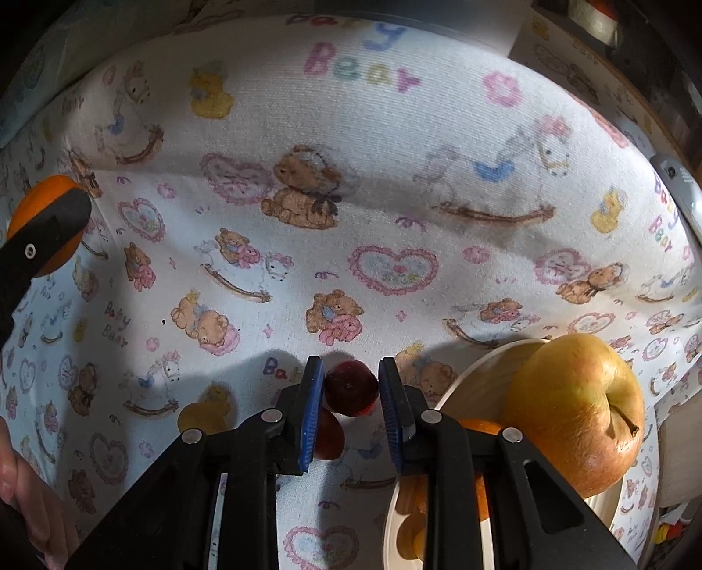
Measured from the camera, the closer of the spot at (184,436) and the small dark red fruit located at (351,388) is the spot at (184,436).
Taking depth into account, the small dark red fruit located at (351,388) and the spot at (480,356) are 7.9 centimetres apart.
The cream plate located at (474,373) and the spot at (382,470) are 6.6 centimetres apart.
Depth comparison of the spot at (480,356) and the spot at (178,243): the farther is the spot at (480,356).
